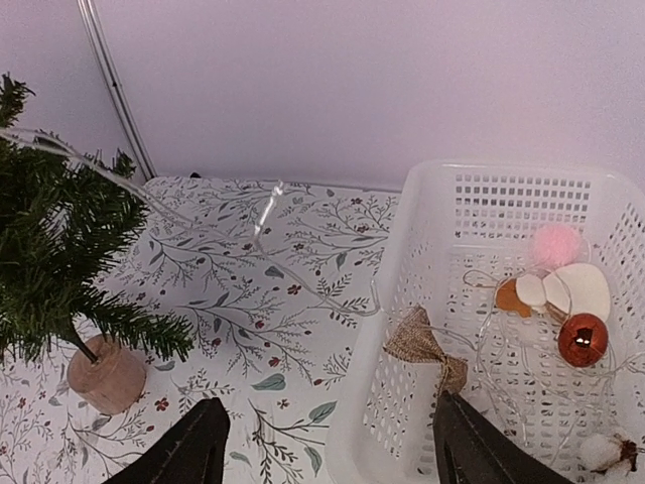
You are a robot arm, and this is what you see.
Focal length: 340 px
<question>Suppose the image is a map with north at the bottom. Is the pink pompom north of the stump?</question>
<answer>No</answer>
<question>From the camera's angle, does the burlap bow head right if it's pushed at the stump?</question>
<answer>No</answer>
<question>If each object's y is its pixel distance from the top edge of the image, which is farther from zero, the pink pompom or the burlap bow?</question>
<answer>The burlap bow</answer>
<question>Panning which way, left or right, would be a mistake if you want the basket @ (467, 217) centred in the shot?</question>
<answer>Left</answer>
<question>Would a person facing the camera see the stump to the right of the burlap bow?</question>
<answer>Yes</answer>
